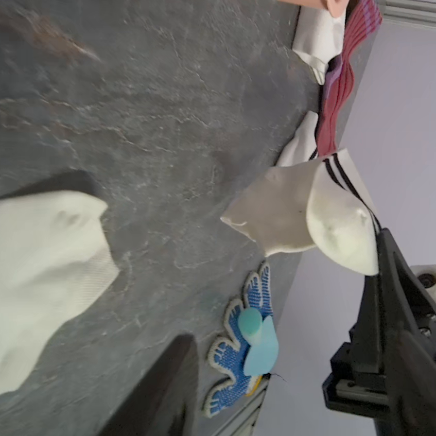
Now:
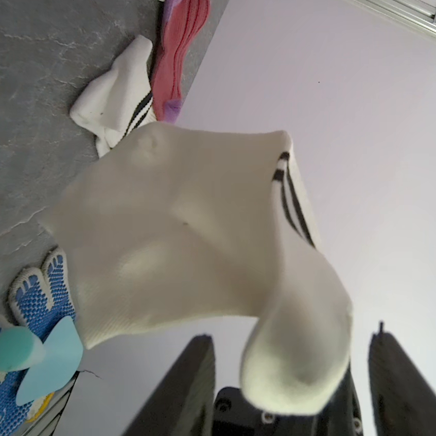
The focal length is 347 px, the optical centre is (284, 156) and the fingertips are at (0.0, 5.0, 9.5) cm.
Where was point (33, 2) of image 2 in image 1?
[263, 108]
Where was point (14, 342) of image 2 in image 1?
[250, 317]
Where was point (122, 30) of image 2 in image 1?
[300, 110]
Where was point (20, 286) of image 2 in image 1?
[249, 283]
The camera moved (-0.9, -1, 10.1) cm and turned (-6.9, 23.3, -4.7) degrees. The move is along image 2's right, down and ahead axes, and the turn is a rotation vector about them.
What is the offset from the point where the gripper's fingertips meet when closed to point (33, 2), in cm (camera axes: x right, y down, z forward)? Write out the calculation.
Same point in image 1: (263, 108)
Lens distortion: small
Corrected for the turn = (263, 108) rotated by (6.9, -23.3, 4.7) degrees = (113, 47)
Shift in x = 113 - 33 = 80 px
Pixels from centre = 113 - 284 = -171 px
Depth = (focal length * move right - pixels from centre * move ahead) / shift = (347 * (-0.9) - (-171) * 10.1) / 80 = (-312.3 - (-1727.1)) / 80 = 1414.8 / 80 = 17.7 cm
Right of the camera ≈ -12.8 cm
Down from the camera ≈ -7.4 cm
Offset = (right, down, depth) - fingertips = (-12.8, -7.4, 17.7) - (0.0, 5.0, 9.5) = (-12.8, -12.4, 8.2) cm
Between the fingers? no
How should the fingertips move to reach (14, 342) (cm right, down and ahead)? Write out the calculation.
Same point in image 1: (250, 317)
Lens distortion: small
Corrected for the turn = (250, 317) rotated by (6.9, -23.3, 4.7) degrees = (85, 277)
Shift in x = 85 - 14 = 71 px
Pixels from centre = 85 - 284 = -199 px
Depth = (focal length * move right - pixels from centre * move ahead) / shift = (347 * (-0.9) - (-199) * 10.1) / 71 = (-312.3 - (-2009.9)) / 71 = 1697.6 / 71 = 23.9 cm
Right of the camera ≈ -18.7 cm
Down from the camera ≈ 12.1 cm
Offset = (right, down, depth) - fingertips = (-18.7, 12.1, 23.9) - (0.0, 5.0, 9.5) = (-18.7, 7.1, 14.4) cm
Between the fingers? no
